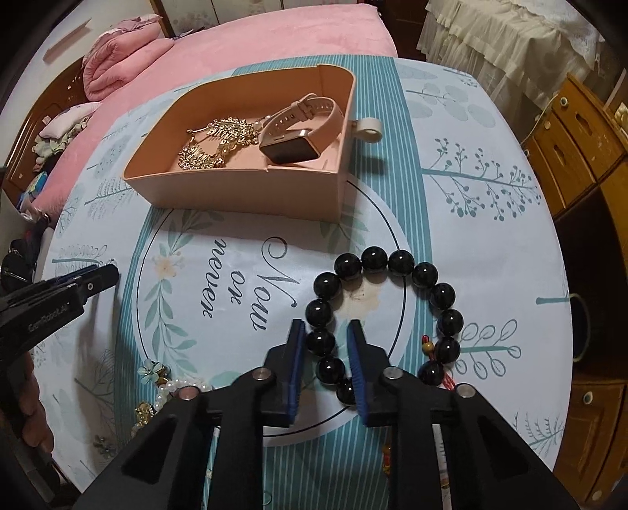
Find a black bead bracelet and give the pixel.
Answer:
[392,260]

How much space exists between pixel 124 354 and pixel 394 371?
0.194 metres

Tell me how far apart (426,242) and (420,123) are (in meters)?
0.126

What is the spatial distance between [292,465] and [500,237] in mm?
207

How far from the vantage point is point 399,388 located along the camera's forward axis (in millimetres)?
71

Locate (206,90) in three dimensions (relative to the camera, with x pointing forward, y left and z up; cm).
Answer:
(17.0, 11.9, 18.0)

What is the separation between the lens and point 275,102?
7.29 inches

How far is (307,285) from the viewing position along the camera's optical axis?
0.141 meters

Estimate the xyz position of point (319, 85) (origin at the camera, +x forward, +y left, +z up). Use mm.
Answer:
(164, 4, 159)

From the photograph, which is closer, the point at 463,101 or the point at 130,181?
the point at 130,181

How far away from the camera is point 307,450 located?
110 millimetres

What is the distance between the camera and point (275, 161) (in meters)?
0.162

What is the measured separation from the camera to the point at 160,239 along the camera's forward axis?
0.530 feet

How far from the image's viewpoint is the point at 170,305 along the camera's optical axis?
143 mm

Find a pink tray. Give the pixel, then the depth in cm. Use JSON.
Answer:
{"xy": [235, 188], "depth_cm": 13.2}

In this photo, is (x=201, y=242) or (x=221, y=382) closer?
(x=221, y=382)

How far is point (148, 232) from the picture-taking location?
16.5cm

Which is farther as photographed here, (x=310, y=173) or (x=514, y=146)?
(x=514, y=146)

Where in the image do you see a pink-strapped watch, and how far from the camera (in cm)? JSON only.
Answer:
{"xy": [294, 144], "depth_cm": 14.0}

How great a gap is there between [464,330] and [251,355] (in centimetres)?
12.8
